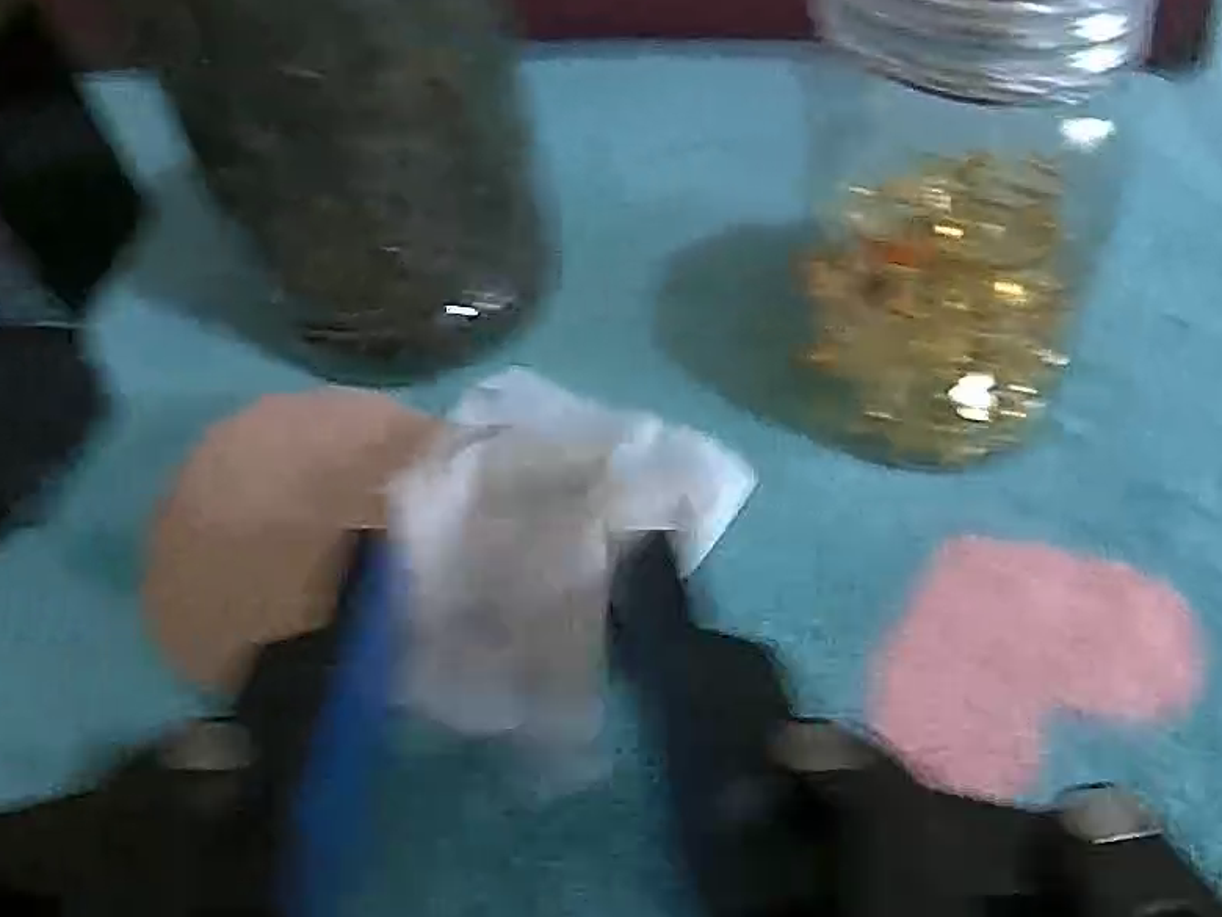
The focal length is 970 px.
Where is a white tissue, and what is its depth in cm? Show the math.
Location: (508, 521)
Opposite edges: (437, 721), (616, 411)
Size in pixels = sqrt((616 - 437)**2 + (721 - 411)**2) = 358 px
Real size ~ 5.0 cm
Distance from the camera = focal length * real size / size in pixels = 970 * 5.0 / 358 = 13.5 cm
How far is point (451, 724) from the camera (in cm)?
11.8
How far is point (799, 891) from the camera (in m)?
0.065
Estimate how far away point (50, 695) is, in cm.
13.2
